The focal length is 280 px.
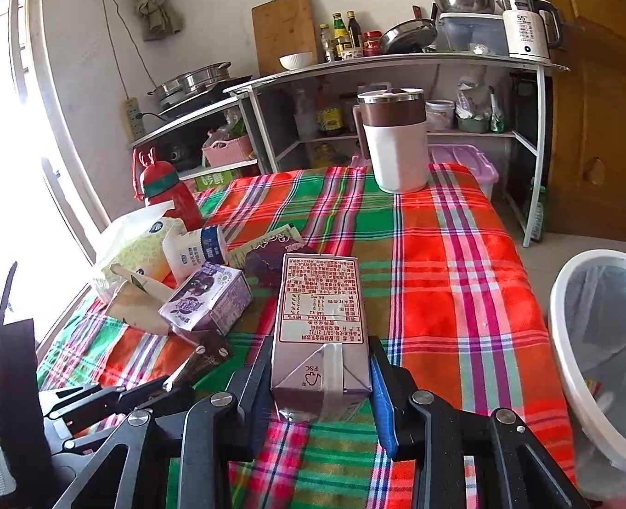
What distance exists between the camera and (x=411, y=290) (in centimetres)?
21.9

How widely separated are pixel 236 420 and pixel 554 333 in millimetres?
215

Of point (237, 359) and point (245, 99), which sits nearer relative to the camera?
point (237, 359)

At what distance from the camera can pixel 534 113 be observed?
71.1 centimetres

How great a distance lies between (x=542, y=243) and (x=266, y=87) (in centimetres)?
127.3

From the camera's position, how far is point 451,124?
3.199ft

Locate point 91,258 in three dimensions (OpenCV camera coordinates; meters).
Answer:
(-1.059, -0.006, 1.046)

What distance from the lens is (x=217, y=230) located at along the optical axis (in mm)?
292

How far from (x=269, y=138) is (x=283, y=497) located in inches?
41.84

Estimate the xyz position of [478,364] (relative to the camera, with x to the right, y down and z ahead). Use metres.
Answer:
(0.109, 0.071, 0.153)

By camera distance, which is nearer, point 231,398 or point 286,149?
point 231,398

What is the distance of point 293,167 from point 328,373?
118.4 cm

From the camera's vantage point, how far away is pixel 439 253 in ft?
0.804

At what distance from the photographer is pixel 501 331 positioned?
0.164 m

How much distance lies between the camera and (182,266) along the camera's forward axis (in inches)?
11.10

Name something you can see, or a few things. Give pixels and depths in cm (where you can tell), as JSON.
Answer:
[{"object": "white trash bin", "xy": [568, 380]}, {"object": "mauve drink box", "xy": [321, 315], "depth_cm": 11.2}]

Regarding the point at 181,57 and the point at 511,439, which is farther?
the point at 181,57

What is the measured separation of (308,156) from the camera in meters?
1.322
